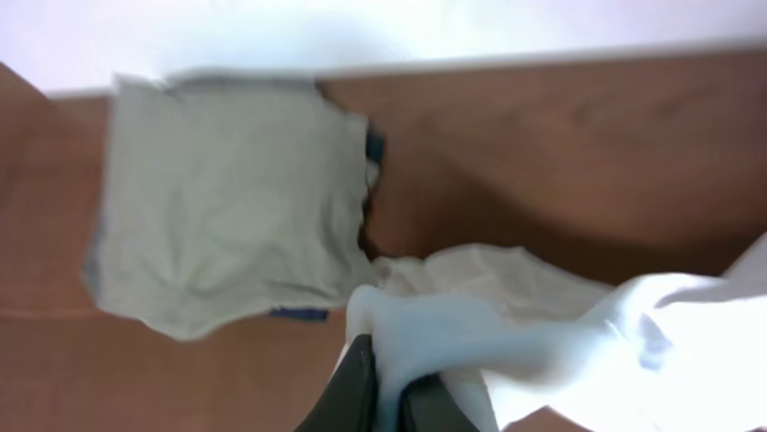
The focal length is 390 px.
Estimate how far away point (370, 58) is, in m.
0.554
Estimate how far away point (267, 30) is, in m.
0.512
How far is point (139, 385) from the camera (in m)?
0.432
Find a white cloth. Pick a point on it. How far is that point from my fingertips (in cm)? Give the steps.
Where the fingertips would meet: at (382, 354), depth ≈ 9.5 cm
White cloth: at (235, 192), depth ≈ 40.9 cm
Forward = object depth − fingertip depth = 40.9 − 9.5 = 31.4 cm
Right of the fingertips ≈ -15.8 cm
Down from the fingertips ≈ -5.9 cm
Distance = √(forward² + right² + down²) = √(31.4² + (-15.8)² + (-5.9)²) = 35.6 cm
